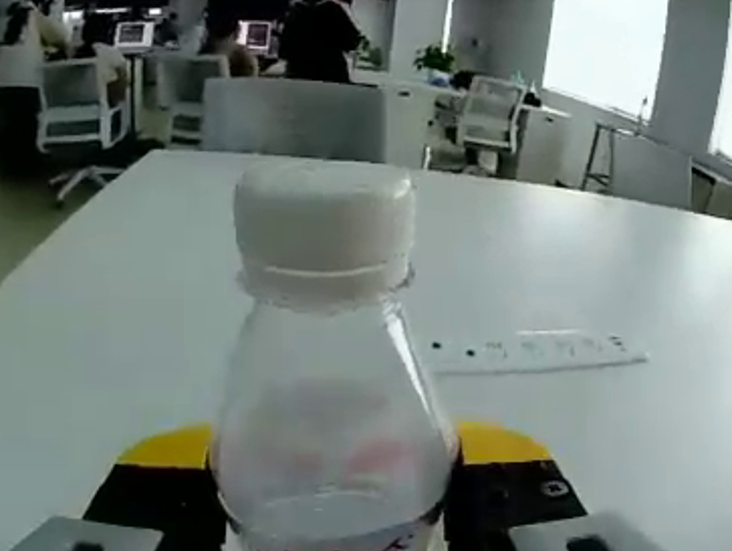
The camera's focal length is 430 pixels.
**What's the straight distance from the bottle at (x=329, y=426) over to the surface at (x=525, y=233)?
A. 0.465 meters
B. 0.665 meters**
B

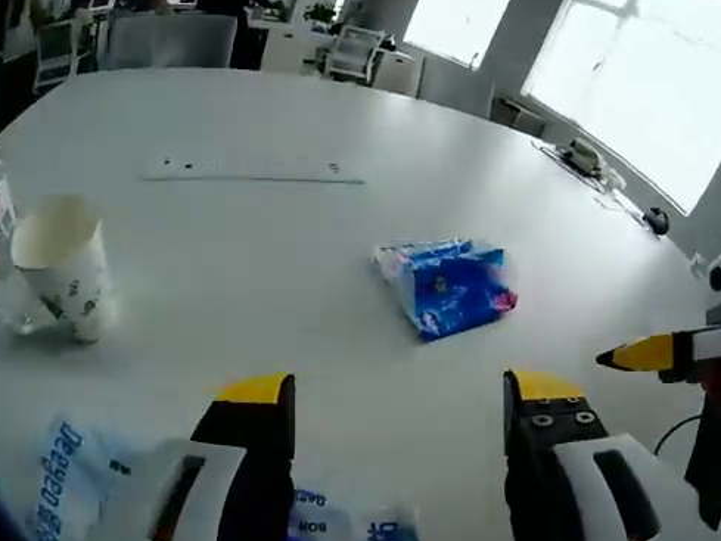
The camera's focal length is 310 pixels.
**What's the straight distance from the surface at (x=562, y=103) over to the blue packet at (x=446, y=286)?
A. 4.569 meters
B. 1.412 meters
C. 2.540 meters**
C

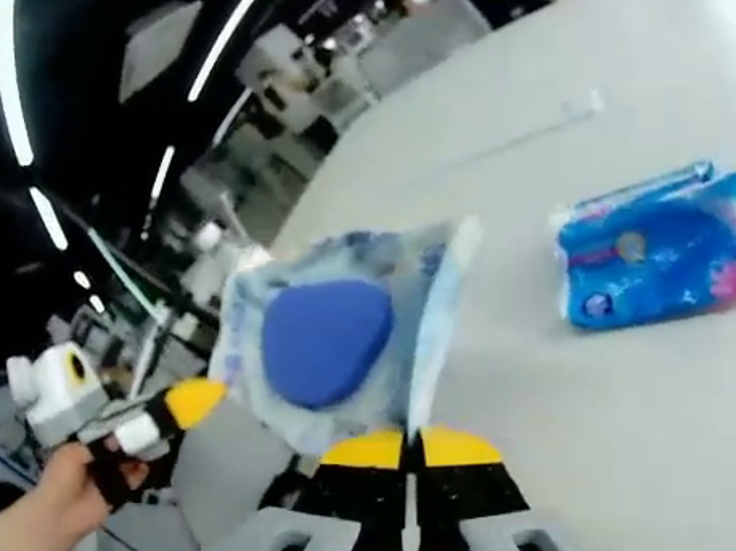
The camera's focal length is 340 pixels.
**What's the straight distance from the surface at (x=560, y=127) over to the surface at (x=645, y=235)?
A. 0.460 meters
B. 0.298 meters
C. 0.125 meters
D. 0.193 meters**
D

